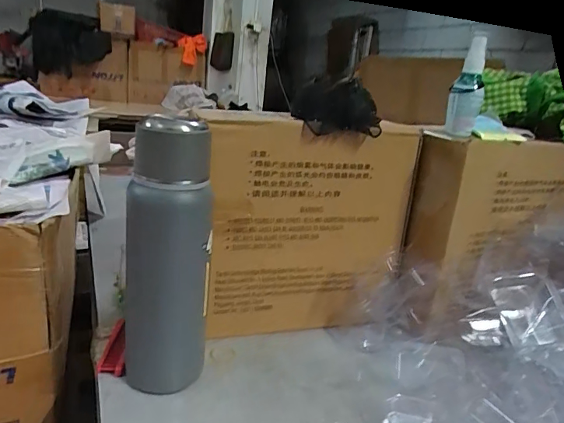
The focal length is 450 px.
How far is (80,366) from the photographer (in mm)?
992

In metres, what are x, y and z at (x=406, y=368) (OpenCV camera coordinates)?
(0.142, 0.180, 0.514)

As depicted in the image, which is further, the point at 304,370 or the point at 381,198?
the point at 381,198

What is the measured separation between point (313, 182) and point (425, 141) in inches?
6.34

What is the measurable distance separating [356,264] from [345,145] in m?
0.163

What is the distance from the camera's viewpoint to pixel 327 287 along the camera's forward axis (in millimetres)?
592

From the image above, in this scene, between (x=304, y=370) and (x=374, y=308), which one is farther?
(x=374, y=308)

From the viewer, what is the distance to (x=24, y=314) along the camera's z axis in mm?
496

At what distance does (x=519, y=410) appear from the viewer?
17.66 inches

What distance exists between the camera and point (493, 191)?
57.1 centimetres

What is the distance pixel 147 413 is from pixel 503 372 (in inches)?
14.83

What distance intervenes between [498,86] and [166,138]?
0.495 metres

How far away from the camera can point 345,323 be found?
612 mm

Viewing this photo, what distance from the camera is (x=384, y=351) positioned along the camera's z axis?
21.62 inches

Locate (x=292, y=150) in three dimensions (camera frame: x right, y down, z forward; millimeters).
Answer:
(12, -70, 512)

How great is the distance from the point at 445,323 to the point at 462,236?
0.372ft

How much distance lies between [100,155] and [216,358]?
0.406 m

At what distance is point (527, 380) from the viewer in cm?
47.3

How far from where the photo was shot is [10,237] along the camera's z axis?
0.463 m

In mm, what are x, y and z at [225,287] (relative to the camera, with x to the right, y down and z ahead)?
(-69, 92, 545)

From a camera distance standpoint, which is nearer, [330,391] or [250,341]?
[330,391]
